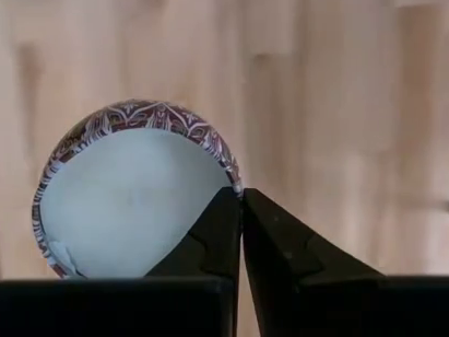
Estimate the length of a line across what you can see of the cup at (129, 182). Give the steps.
Physical size: about 6.5 cm
Opposite edges: (43, 254), (204, 121)
Size in the image = sqrt((204 - 43)^2 + (254 - 121)^2) = 209 px
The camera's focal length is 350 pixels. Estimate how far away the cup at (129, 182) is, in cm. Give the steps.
Distance from the camera = focal length * physical size / size in the image = 350 * 6.5 / 209 = 10.9 cm
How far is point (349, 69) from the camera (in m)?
0.29
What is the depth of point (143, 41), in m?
0.28
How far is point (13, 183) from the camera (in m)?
0.30
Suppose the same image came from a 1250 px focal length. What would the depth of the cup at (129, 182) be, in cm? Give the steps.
Distance from the camera = focal length * physical size / size in the image = 1250 * 6.5 / 209 = 38.9 cm
